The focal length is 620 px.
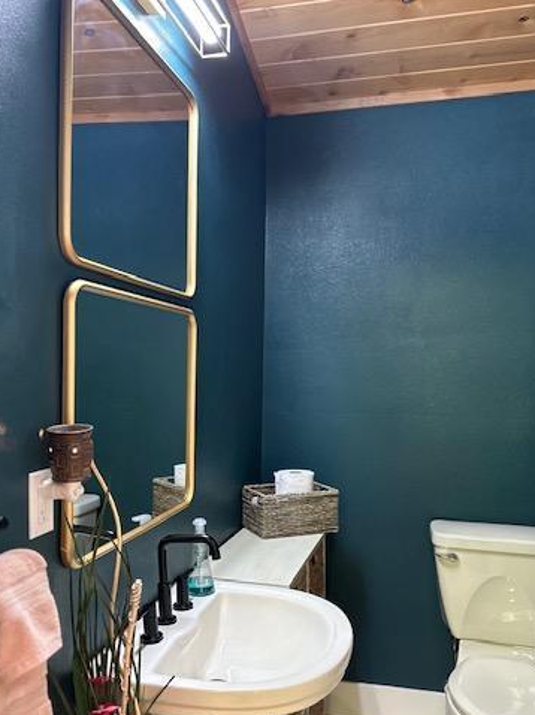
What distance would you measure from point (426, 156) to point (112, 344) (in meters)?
1.71

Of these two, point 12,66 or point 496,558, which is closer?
point 12,66

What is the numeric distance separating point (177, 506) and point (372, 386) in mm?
1108

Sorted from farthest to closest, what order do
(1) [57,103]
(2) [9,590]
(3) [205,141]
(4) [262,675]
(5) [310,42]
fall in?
(5) [310,42], (3) [205,141], (4) [262,675], (1) [57,103], (2) [9,590]

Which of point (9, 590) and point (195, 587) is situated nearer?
point (9, 590)

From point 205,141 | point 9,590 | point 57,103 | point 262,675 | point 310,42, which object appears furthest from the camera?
point 310,42

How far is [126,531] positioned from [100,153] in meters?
0.84

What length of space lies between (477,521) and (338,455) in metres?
0.60

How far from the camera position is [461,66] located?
2.42m

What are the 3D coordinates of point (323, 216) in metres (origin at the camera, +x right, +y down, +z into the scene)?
(0.23, -0.58, 2.63)

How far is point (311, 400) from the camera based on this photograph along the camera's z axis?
262cm

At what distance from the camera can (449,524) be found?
2.38 m

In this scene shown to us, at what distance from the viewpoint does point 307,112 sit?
8.76 ft

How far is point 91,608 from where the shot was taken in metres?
1.27

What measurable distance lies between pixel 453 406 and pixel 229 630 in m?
1.31

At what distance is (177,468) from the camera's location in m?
1.76

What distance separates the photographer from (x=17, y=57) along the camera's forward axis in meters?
1.06

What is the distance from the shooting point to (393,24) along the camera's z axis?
225 cm

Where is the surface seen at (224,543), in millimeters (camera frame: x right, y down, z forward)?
(-152, 664, 2174)

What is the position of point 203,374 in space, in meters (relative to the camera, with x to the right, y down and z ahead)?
(-0.21, 0.06, 2.00)

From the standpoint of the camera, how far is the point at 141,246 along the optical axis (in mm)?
1541

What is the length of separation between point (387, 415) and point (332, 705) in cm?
123

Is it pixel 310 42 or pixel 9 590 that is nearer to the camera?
pixel 9 590
